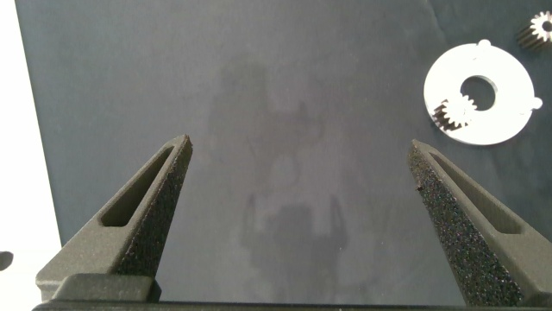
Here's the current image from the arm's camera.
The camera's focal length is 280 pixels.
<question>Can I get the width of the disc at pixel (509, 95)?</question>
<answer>0.142 m</answer>
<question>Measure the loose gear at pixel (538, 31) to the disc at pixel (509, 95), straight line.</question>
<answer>0.088 m</answer>
